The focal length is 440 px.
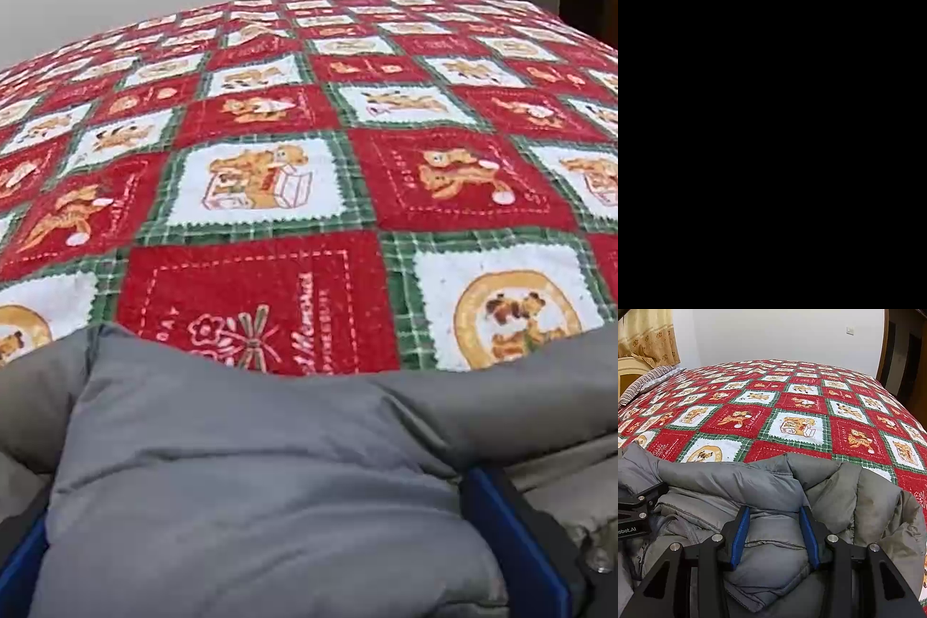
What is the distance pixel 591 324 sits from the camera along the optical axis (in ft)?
0.425

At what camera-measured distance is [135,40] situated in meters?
0.562

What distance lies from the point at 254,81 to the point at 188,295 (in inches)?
9.54

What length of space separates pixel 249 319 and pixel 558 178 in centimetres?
17.3

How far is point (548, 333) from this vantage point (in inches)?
5.01

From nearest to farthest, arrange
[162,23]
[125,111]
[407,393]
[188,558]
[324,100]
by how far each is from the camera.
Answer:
[188,558] < [407,393] < [324,100] < [125,111] < [162,23]

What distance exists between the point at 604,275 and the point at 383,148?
0.123m

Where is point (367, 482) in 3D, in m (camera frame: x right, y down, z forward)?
(0.012, 0.034, 0.081)

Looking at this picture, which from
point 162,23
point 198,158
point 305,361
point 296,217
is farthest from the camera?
point 162,23

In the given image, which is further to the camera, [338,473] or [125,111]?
[125,111]

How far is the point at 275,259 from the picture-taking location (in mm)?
155

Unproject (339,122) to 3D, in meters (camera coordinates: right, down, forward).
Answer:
(0.019, -0.107, 0.237)

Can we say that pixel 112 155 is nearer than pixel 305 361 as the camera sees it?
No

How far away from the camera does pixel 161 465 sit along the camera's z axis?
2.99 inches

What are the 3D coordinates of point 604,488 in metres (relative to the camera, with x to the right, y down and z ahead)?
(0.080, 0.045, 0.091)

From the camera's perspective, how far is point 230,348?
129 millimetres

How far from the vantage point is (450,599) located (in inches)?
2.59

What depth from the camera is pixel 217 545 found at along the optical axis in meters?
0.064

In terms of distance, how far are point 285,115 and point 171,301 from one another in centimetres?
15.9

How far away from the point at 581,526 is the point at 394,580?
0.059 meters

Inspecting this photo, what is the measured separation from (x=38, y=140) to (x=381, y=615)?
1.274 ft

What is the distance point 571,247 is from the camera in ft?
0.510

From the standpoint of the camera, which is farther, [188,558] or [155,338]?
[155,338]
